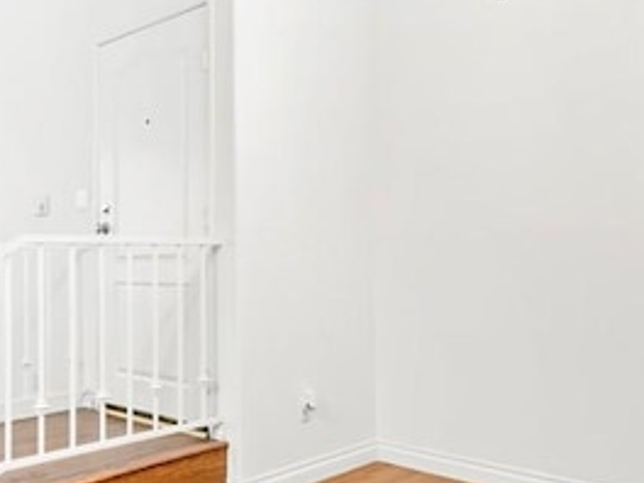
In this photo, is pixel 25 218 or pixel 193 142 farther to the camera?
pixel 25 218

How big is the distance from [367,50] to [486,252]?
1197 millimetres

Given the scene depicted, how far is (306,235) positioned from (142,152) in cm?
94

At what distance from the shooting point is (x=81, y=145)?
3.94m

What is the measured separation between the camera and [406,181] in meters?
3.68

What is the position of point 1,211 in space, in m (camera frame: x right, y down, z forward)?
(-2.08, -0.20, 4.49)

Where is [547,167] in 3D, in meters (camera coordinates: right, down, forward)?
(0.94, -0.32, 3.26)

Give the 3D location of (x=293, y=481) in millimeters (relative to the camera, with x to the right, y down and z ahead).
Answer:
(-139, 1082, 3274)

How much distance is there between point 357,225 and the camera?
12.3ft

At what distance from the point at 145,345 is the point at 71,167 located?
1.16m

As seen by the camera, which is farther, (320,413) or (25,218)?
(25,218)

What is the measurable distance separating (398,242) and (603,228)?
962mm

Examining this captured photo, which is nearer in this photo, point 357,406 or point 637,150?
point 637,150

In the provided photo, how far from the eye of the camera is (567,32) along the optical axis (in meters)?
3.20

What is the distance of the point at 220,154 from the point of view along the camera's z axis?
3.17 meters

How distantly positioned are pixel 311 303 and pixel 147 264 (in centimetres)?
83

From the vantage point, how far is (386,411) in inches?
148

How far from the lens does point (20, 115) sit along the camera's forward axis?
4334 millimetres

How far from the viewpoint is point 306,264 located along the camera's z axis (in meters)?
3.42

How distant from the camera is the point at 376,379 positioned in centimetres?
379

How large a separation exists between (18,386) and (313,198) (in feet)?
7.57
